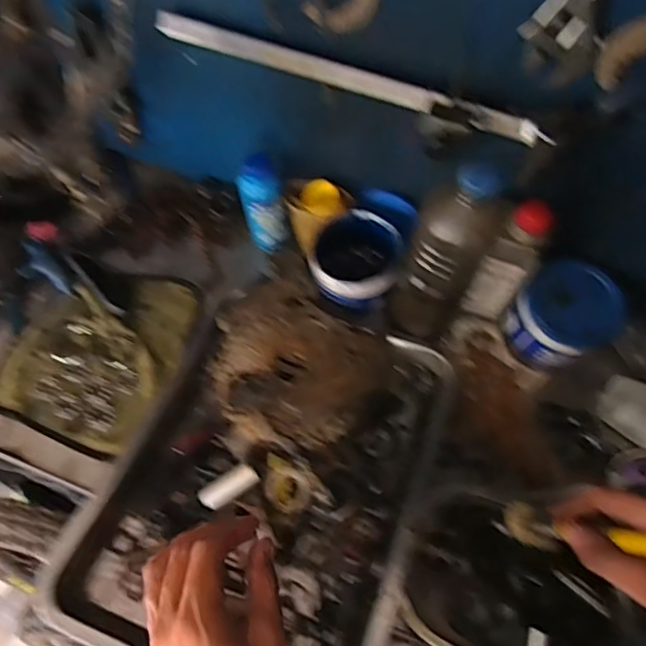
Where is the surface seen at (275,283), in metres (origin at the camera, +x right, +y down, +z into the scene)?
(-0.055, -0.046, 0.635)

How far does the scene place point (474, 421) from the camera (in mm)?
621

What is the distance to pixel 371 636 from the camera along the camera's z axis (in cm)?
45.8

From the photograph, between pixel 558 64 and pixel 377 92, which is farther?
pixel 377 92

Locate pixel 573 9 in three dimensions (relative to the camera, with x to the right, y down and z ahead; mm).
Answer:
(186, -233, 412)

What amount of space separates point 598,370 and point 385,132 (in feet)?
1.289

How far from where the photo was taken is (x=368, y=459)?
0.583 m

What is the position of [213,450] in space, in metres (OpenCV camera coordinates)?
(-0.118, 0.137, 0.587)

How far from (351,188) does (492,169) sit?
0.182 meters

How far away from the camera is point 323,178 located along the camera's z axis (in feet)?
2.191

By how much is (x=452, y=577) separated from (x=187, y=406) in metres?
0.318

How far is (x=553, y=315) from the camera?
59.2 cm

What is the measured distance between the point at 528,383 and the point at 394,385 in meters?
0.163

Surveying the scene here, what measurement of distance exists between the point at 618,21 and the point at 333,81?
236 millimetres

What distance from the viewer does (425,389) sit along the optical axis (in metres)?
0.613

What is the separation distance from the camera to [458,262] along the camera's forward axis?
1.630 feet

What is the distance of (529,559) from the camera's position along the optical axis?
53.8 centimetres

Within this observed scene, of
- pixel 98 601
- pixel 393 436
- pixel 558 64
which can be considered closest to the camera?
pixel 558 64

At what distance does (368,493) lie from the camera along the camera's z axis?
55.3 centimetres

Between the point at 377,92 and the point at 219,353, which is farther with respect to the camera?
the point at 219,353

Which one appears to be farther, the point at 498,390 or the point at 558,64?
the point at 498,390

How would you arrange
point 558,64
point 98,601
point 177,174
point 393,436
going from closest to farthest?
1. point 558,64
2. point 98,601
3. point 393,436
4. point 177,174

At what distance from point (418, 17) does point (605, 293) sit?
35.4cm
